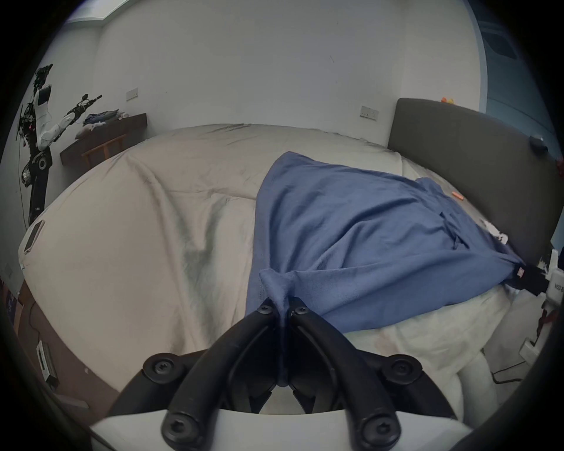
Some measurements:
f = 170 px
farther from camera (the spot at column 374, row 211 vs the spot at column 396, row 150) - The spot at column 396, row 150
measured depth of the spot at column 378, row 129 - 1167 millimetres
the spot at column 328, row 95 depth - 1022 millimetres
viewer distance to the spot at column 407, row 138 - 937 millimetres
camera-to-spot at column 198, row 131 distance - 894 millimetres
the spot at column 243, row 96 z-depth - 1018 millimetres
